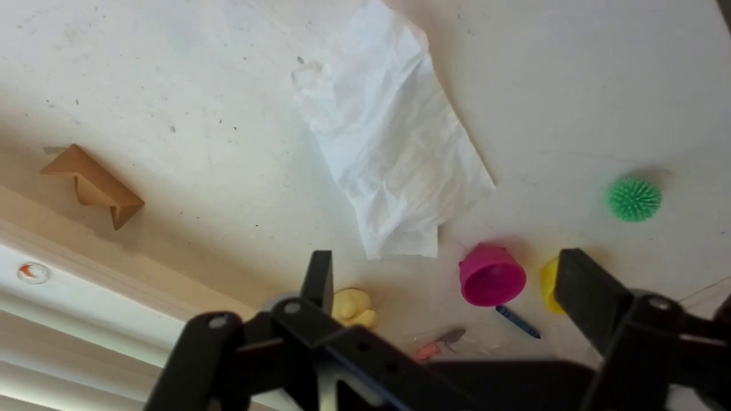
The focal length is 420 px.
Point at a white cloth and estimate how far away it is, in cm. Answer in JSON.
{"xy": [404, 163], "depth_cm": 31.3}
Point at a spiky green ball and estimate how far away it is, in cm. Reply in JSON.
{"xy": [635, 196], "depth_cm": 34.3}
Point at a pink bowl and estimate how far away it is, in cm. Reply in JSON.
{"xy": [481, 267], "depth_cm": 36.5}
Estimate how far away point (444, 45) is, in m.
0.280
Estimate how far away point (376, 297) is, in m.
0.423
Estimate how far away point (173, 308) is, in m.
0.329
